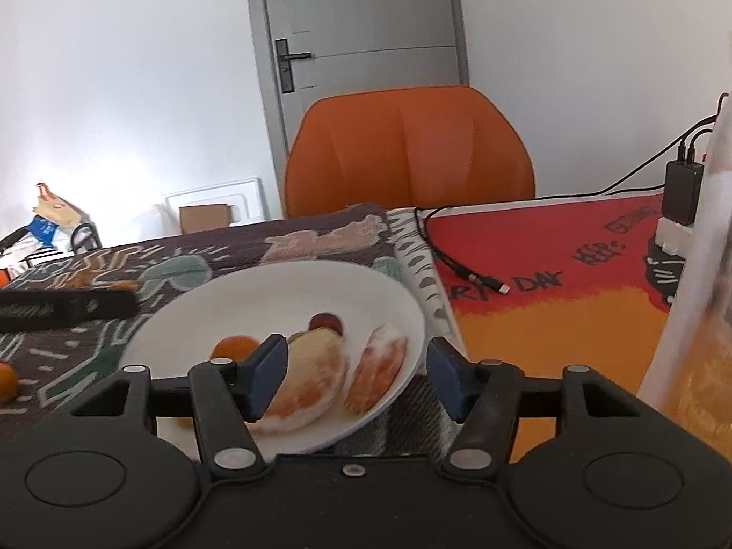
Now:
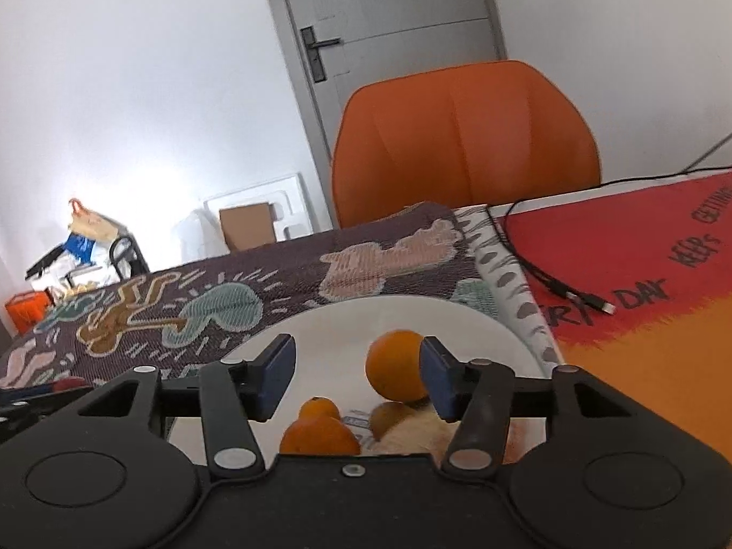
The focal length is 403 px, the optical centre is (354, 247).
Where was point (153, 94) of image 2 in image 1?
[129, 88]
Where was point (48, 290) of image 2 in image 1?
[7, 270]
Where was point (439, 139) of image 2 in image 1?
[386, 152]
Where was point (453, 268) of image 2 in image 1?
[373, 251]
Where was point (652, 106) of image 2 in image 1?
[595, 137]
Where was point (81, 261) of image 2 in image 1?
[42, 244]
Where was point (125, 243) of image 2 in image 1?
[86, 231]
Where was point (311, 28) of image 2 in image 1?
[285, 40]
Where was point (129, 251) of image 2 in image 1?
[89, 239]
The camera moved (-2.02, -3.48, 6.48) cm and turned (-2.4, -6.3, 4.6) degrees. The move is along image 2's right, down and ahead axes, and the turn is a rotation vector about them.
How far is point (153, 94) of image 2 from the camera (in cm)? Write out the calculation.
Same point in image 1: (129, 88)
Lens distortion: too large to triangulate
Estimated depth ≈ 151.6 cm
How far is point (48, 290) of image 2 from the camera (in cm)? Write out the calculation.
Same point in image 1: (7, 270)
Lens distortion: too large to triangulate
Estimated depth ≈ 169.1 cm
